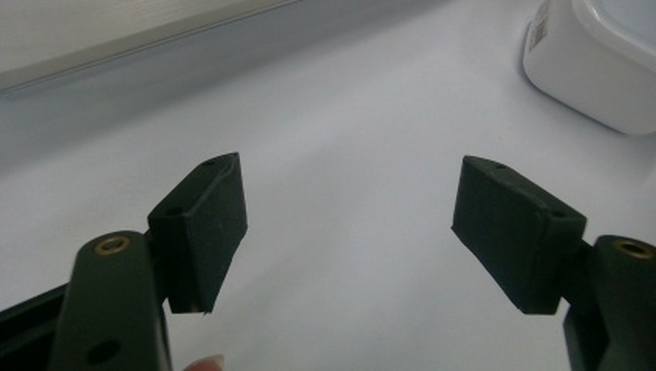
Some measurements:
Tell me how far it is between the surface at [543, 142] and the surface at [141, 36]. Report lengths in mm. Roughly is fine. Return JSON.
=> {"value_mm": 282}
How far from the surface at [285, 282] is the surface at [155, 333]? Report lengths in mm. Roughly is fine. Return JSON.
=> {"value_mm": 120}
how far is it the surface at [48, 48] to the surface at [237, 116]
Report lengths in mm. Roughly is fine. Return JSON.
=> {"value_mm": 103}
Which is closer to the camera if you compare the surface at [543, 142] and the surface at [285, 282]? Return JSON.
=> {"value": "surface at [285, 282]"}
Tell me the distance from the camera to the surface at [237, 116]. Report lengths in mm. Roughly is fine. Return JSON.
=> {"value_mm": 201}
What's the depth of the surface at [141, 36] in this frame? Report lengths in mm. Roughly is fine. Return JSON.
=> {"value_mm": 196}
